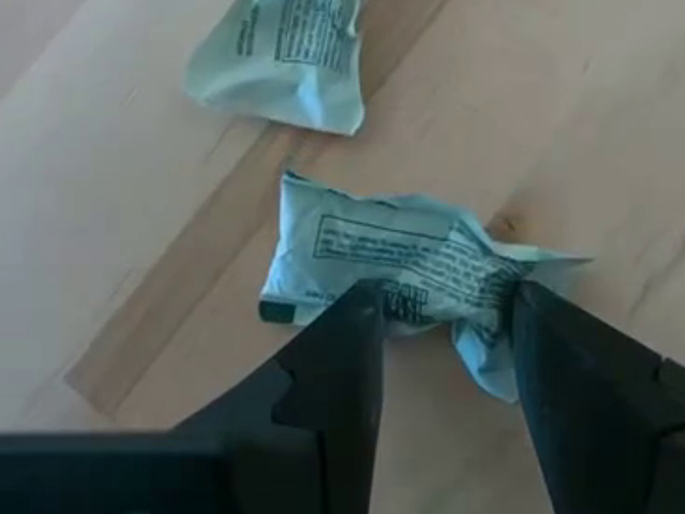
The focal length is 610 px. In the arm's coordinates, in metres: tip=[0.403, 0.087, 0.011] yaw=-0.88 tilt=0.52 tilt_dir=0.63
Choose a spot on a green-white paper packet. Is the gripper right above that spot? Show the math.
Green-white paper packet: pixel (411, 242)
Going straight down, the gripper lands at: (449, 307)
Gap right in the image ≈ -0.007 m
Gap up in the image ≈ 0.011 m
Image right, in the arm's axes = (cos(yaw), sin(yaw)) = (cos(-0.88), sin(-0.88)) = (0.637, -0.771)
Image up, in the arm's axes = (-sin(yaw), cos(yaw)) = (0.771, 0.637)
Move = gap right × image right + gap up × image up = -0.007 × (0.637, -0.771) + 0.011 × (0.771, 0.637) = (0.004, 0.012) m
Goal = tip + move = (0.403, 0.087) + (0.004, 0.012) = (0.407, 0.099) m
Distance to move = √(0.004² + 0.012²) = 0.013 m
Lined up (within 0.02 m)? 0.013 < 0.02, so yes
